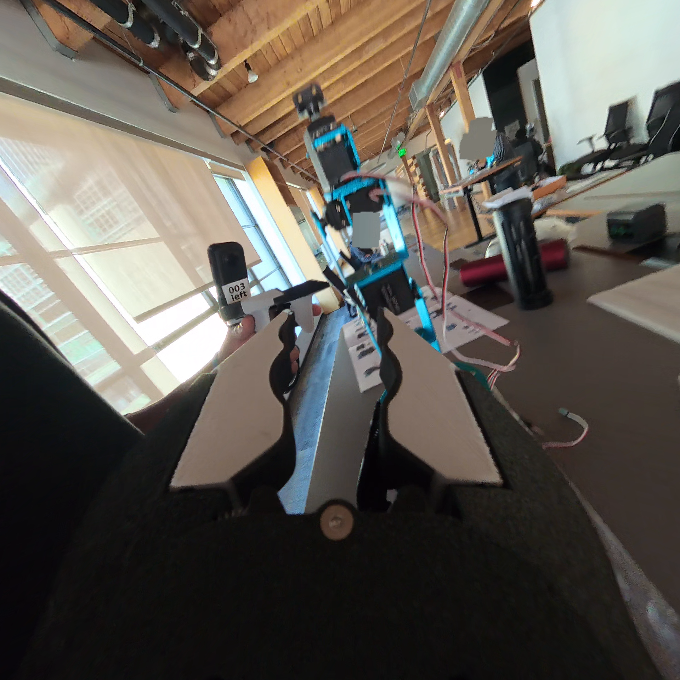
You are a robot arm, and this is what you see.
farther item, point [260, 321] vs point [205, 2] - Point [205, 2].
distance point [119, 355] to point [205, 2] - 312 centimetres.
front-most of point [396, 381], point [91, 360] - Point [396, 381].
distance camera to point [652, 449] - 24 centimetres.
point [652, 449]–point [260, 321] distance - 37 centimetres.
